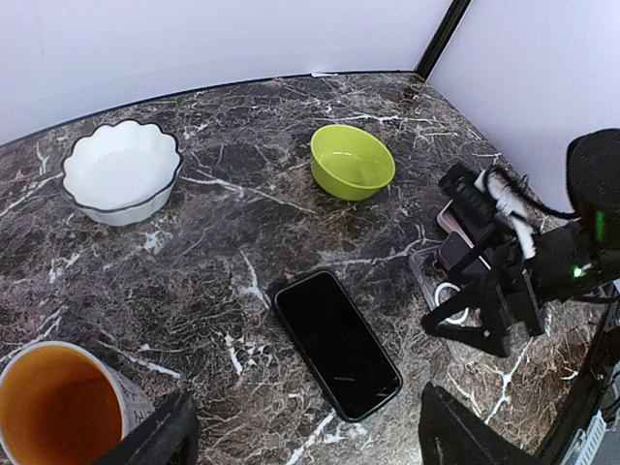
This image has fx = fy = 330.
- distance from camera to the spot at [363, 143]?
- 17.4 inches
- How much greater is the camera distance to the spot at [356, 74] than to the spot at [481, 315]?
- 16.9 inches
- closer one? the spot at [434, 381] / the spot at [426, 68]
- the spot at [434, 381]
